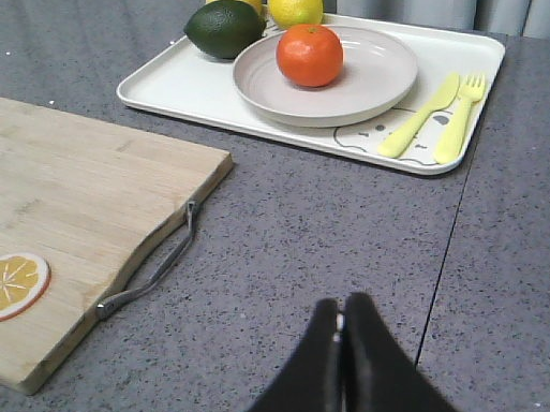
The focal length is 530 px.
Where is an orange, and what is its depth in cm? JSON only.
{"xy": [308, 48], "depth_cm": 53.9}
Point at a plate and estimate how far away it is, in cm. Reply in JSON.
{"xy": [377, 75], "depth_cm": 58.5}
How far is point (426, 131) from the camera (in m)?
0.51
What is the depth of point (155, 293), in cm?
38.0
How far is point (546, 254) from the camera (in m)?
0.40
